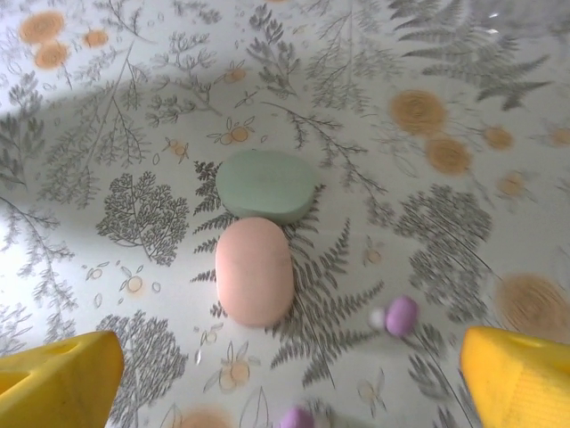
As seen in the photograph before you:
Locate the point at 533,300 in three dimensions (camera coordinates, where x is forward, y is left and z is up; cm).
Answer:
(19.5, -14.0, -4.9)

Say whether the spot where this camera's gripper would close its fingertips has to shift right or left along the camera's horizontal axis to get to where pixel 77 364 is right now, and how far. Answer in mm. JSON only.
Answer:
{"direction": "left", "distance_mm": 47}

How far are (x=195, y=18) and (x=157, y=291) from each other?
0.782ft

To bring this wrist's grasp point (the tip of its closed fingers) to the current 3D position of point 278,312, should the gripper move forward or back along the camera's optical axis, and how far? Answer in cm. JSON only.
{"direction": "forward", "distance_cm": 8.6}

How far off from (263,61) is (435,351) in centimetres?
23.9

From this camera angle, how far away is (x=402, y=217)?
0.218 meters

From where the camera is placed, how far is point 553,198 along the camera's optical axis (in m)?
0.219

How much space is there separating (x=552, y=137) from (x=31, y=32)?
429mm

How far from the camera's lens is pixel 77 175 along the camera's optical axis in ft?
0.791

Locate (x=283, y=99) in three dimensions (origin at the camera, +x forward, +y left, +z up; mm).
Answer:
(261, 3, 86)

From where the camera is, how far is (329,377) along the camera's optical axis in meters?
0.183

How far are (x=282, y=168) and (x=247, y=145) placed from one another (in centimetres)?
5.1

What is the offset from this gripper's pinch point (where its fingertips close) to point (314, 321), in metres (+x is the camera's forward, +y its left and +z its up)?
(0.102, -0.014, -0.025)

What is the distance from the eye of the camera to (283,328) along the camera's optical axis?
19.4cm

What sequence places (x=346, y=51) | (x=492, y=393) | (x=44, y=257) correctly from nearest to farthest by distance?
(x=492, y=393), (x=44, y=257), (x=346, y=51)

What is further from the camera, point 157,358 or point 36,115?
point 36,115

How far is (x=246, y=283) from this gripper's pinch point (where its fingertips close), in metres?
0.088

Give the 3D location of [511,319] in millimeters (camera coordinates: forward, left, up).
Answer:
(191, -124, -59)

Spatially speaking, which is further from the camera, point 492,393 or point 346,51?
point 346,51

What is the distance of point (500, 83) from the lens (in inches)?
10.22

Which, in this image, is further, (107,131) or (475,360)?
(107,131)

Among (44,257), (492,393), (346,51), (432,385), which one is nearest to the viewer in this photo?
(492,393)

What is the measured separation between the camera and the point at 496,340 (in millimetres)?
80

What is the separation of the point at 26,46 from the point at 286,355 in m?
0.333

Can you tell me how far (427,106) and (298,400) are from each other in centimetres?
21.4

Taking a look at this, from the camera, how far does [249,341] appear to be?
0.192 m

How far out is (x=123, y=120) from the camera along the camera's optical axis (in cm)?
25.9
